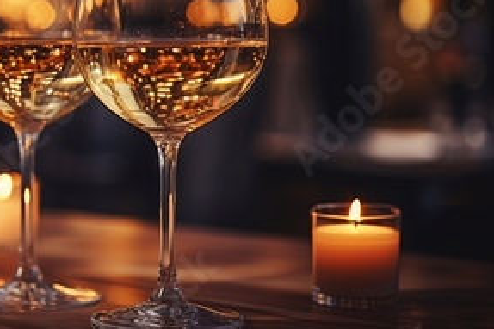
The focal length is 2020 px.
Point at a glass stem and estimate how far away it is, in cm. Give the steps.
Position in the image: (167, 223)
Opposite edges: (167, 138), (167, 302)
Span in pixels = 302 - 138 = 164 px
True span: about 8.2 cm
Distance from the camera = focal length * true span / span in pixels = 2020 * 8.2 / 164 = 101.0 cm
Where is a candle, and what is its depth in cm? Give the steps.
Position in the image: (355, 254)
Opposite edges: (355, 200), (355, 305)
Span in pixels = 305 - 200 = 105 px
True span: about 5.6 cm
Distance from the camera = focal length * true span / span in pixels = 2020 * 5.6 / 105 = 107.7 cm
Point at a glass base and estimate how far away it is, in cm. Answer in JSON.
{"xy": [26, 297], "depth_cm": 109.0}
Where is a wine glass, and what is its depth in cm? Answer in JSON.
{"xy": [19, 54], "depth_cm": 108.8}
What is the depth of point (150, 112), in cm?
100.8
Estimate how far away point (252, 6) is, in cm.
100.6
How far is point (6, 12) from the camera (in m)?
1.102
